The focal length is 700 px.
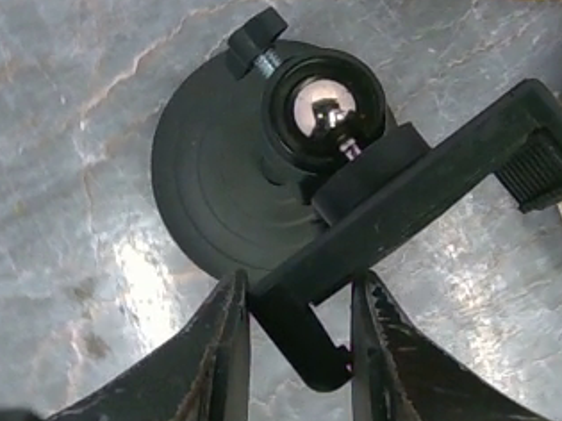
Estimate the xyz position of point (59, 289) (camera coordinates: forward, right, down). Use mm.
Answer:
(318, -99, 36)

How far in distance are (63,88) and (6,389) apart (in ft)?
0.451

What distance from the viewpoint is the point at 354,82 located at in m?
0.152

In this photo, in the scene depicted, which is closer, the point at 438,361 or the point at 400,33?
the point at 438,361

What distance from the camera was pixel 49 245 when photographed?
31.8 cm

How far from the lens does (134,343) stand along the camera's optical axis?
1.046 ft

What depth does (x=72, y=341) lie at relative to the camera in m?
0.318

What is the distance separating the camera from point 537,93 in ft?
0.447

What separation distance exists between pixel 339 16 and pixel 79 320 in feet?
0.597

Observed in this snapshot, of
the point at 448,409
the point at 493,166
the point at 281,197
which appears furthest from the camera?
the point at 281,197

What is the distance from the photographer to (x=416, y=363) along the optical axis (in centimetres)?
9.5

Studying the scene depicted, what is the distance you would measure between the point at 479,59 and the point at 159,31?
14.8cm

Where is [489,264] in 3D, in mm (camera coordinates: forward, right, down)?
(323, 98, 25)

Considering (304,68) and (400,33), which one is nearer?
(304,68)

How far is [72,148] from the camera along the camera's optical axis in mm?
318

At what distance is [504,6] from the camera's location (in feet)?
1.060

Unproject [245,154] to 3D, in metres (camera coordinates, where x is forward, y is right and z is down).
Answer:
(0.308, -0.015, -0.025)

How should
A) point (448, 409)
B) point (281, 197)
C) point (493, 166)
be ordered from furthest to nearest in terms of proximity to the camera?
point (281, 197) → point (493, 166) → point (448, 409)

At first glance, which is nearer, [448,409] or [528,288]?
[448,409]

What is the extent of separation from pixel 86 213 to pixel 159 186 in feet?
0.118

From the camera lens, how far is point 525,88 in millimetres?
137

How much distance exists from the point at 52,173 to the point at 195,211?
6.8 cm

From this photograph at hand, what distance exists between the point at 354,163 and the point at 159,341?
0.667 feet
